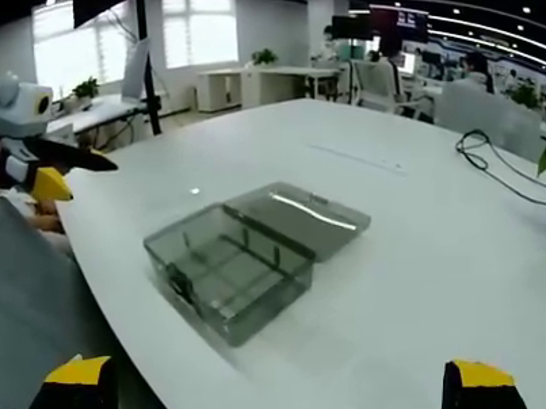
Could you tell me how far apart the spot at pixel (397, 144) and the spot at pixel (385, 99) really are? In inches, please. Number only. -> 61
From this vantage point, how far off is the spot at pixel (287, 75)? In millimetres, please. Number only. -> 3918
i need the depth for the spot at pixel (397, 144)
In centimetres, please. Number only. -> 74
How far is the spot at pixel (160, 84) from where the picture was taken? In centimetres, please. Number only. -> 436
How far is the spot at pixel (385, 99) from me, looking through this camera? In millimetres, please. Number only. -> 2032
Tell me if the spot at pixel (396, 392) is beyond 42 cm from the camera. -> no
